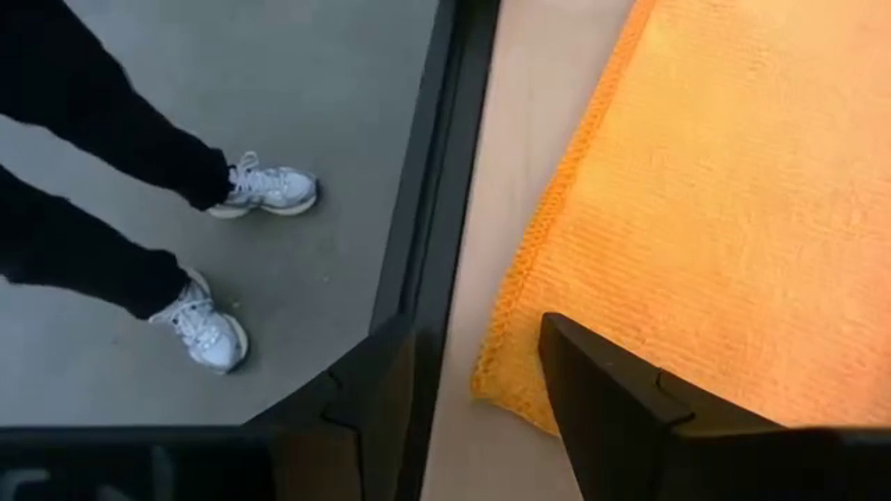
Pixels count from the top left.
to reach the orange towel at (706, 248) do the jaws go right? yes
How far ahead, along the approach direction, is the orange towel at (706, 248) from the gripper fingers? 0.3 inches
